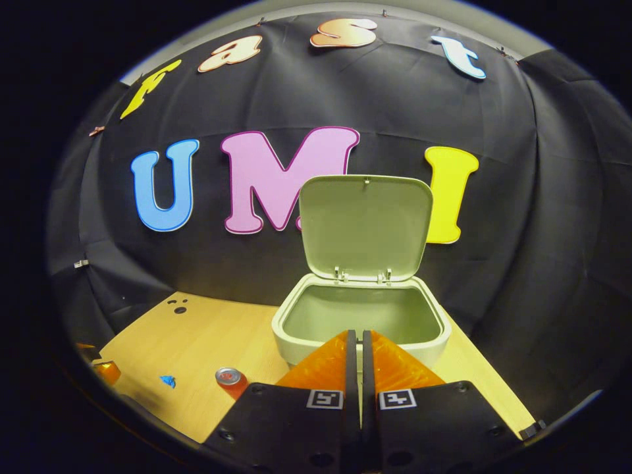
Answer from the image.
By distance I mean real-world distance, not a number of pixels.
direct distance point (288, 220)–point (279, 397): 51cm
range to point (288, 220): 55cm
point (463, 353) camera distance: 37cm
